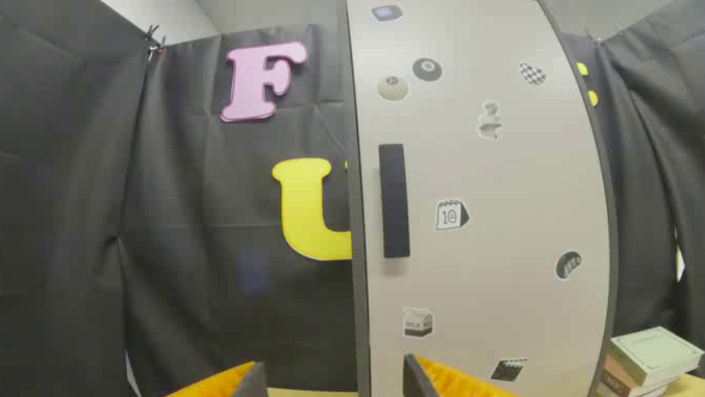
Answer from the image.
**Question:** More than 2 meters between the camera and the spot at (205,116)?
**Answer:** No.

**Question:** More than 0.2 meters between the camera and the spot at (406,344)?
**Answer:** Yes.

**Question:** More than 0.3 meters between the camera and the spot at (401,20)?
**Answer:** Yes.

